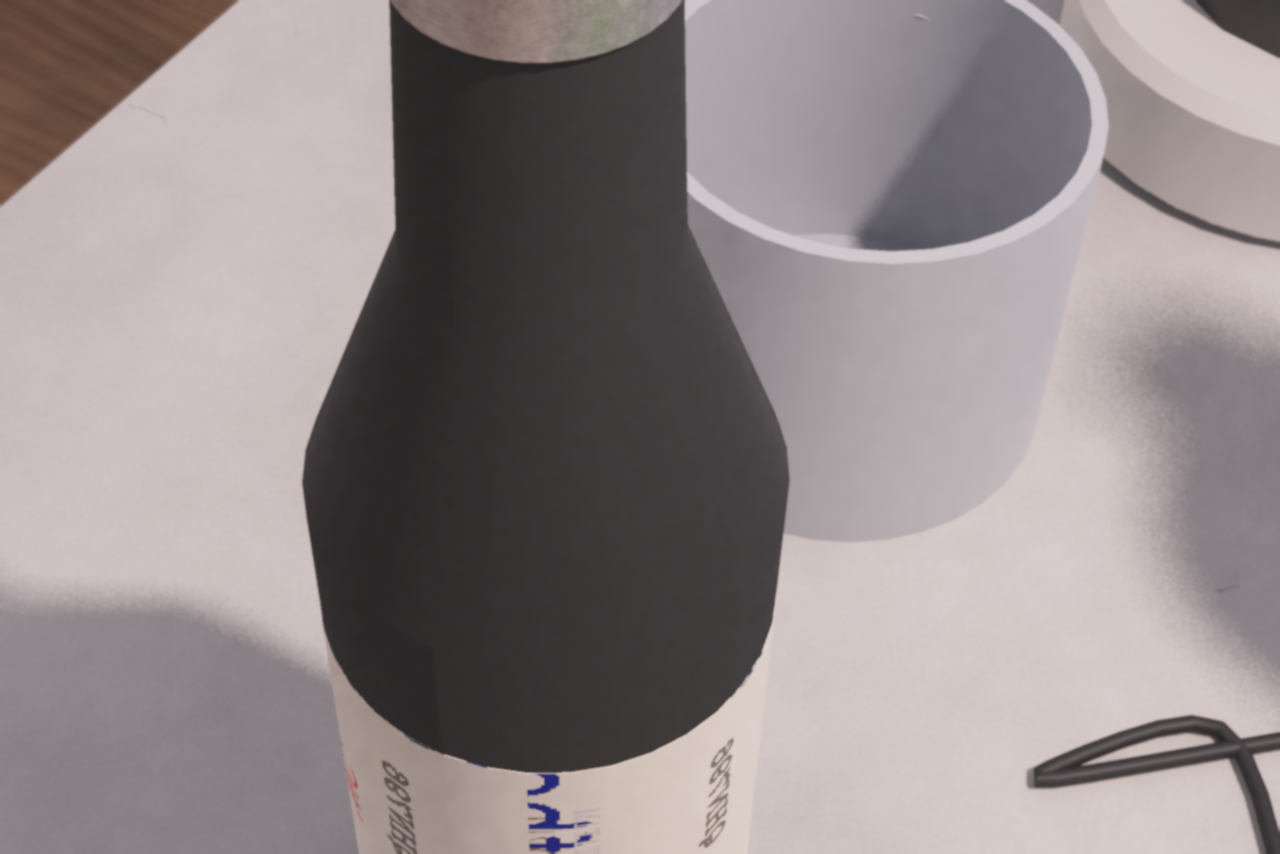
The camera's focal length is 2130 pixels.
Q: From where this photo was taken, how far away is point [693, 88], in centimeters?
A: Roughly 43.0 centimeters
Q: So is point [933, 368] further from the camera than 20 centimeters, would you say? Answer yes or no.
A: Yes
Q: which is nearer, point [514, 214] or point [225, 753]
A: Point [514, 214]
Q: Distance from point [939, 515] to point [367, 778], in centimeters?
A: Roughly 17.8 centimeters
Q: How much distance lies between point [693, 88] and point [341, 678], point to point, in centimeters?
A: Roughly 19.3 centimeters
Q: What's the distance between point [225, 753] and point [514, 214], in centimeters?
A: Roughly 21.2 centimeters
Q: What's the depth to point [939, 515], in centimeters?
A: Roughly 43.1 centimeters
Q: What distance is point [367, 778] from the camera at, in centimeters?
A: Roughly 28.4 centimeters
